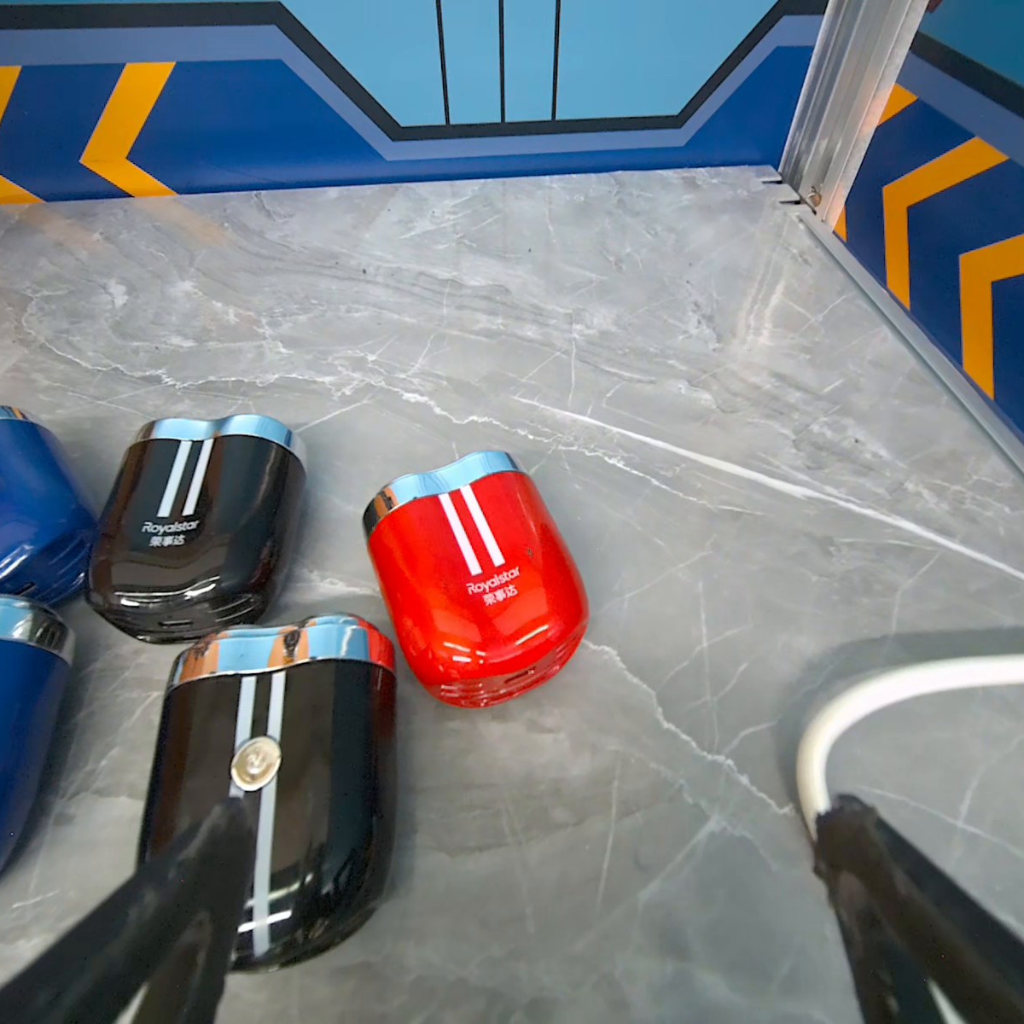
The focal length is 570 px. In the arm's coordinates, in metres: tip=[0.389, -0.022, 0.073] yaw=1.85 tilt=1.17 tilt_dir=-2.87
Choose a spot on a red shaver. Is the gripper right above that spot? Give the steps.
Red shaver: at (475, 576)
Going straight down, the gripper lands at: (534, 893)
Gap right in the image ≈ -0.018 m
Gap up in the image ≈ 0.064 m
Image right, in the arm's axes = (cos(yaw), sin(yaw)) = (cos(1.85), sin(1.85)) = (-0.276, 0.961)
Image up, in the arm's axes = (-sin(yaw), cos(yaw)) = (-0.961, -0.276)
Move = gap right × image right + gap up × image up = -0.018 × (-0.276, 0.961) + 0.064 × (-0.961, -0.276) = (-0.057, -0.035) m
New position = tip + move = (0.389, -0.022) + (-0.057, -0.035) = (0.332, -0.057) m
Distance to move = √((-0.057)² + (-0.035)²) = 0.067 m
Lined up (within 0.02 m)? 0.067 ≥ 0.02, so no
